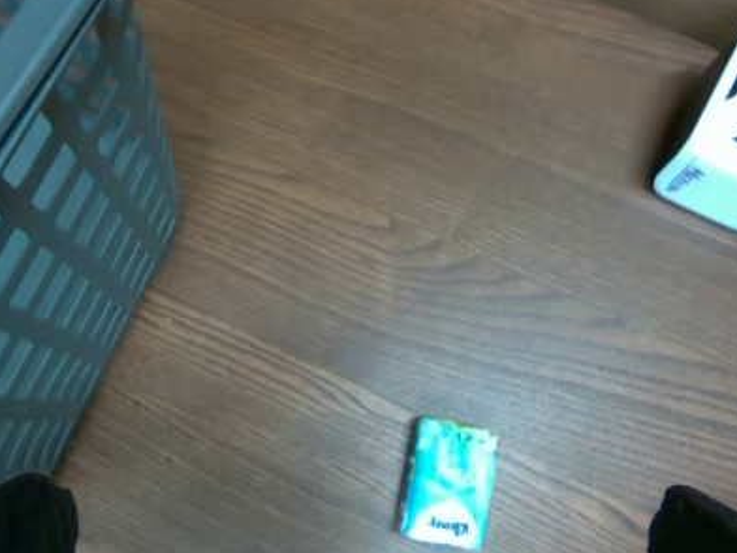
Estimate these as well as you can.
Q1. In the direction the gripper is pointing, how far off is the pale green printed packet?
A: 46.3 centimetres
B: 23.1 centimetres
C: 5.7 centimetres
D: 11.5 centimetres
A1. B

Q2. Tell me which way, left or right, the TCP should go for the pale green printed packet.
A: right
B: left
A2. A

